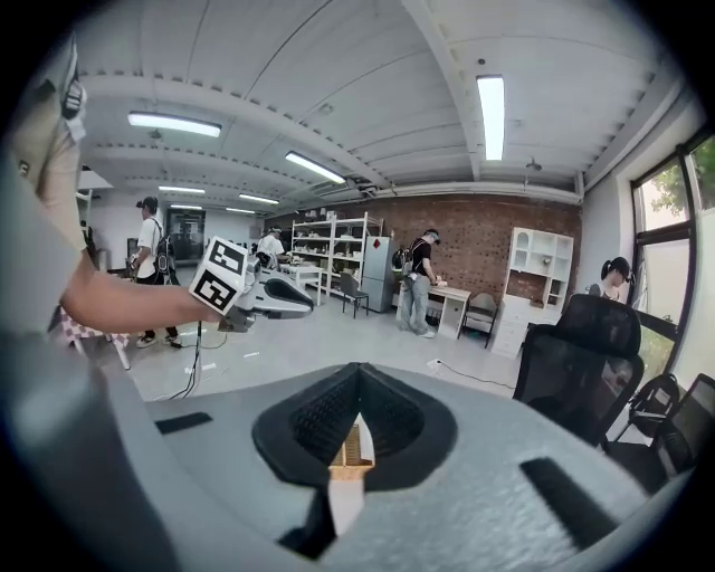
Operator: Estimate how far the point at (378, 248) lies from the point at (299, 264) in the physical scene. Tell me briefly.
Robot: About 1.70 m.
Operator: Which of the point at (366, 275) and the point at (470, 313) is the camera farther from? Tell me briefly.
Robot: The farther one is the point at (366, 275).
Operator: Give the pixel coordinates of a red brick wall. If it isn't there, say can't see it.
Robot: (492, 229)
